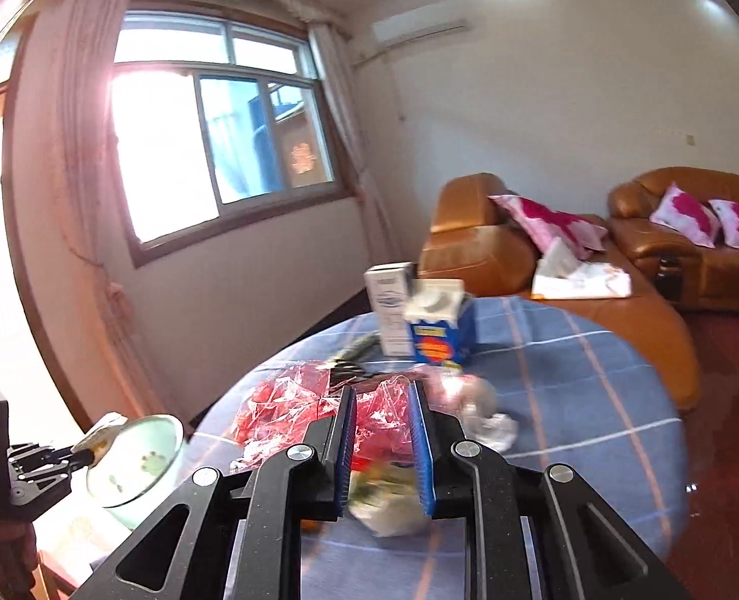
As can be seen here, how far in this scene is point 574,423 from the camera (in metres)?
0.232

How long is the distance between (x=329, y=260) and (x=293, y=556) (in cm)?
221.7

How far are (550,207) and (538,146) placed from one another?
1.658ft

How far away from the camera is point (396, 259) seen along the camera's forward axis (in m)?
2.751

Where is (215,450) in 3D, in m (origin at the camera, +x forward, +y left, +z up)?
(0.312, 0.186, -0.177)

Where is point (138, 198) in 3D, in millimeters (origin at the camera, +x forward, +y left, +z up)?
(1090, 1059, 480)

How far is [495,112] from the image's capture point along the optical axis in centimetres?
202.4

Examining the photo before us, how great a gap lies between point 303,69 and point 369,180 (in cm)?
120.4

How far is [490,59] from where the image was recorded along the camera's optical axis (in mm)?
1834

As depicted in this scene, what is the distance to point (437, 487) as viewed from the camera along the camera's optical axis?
0.211ft

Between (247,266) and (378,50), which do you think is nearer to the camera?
(247,266)

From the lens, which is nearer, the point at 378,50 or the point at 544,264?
the point at 544,264

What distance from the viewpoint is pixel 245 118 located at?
1642mm

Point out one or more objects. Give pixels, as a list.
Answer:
- crinkled red clear plastic wrapper (286, 405)

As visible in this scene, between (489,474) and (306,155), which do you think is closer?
(489,474)

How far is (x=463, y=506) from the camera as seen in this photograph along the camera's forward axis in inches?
2.39

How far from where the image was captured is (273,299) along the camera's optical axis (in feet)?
5.783

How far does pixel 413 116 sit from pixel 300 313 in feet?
6.177
